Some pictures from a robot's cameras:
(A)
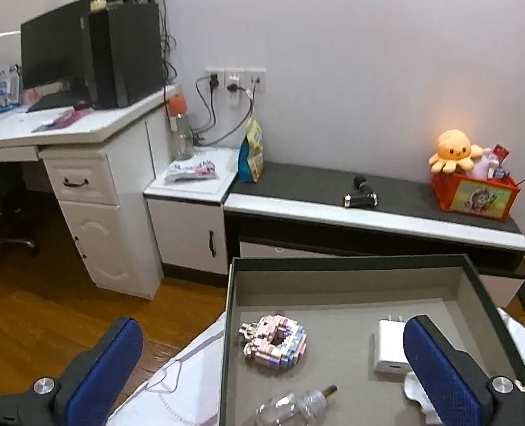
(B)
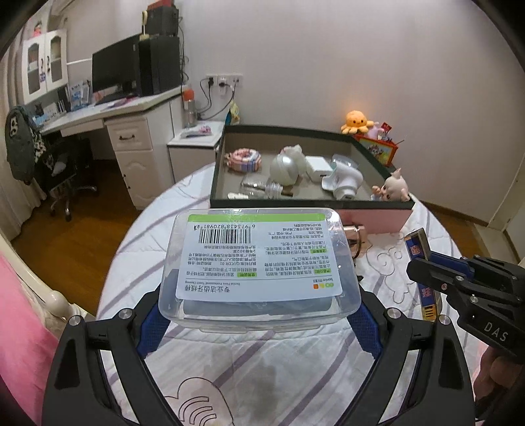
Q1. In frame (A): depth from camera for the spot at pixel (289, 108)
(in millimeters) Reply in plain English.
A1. Roughly 1204 mm.

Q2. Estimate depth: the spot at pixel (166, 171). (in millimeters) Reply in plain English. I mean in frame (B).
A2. It's about 1127 mm away.

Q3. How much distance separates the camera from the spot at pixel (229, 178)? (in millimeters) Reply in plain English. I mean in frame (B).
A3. It's roughly 325 mm from the lens.

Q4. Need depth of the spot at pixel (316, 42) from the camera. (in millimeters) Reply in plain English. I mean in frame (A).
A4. Looks like 1039 mm.

